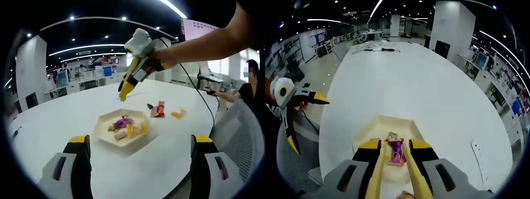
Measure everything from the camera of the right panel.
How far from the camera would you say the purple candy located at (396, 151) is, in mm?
204 millimeters
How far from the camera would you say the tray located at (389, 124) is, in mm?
277 millimeters
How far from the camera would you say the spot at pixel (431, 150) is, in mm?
74 millimeters
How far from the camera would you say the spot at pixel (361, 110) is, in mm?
315 millimeters
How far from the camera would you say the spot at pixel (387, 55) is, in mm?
717 millimeters
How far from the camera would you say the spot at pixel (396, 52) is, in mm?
819 millimeters
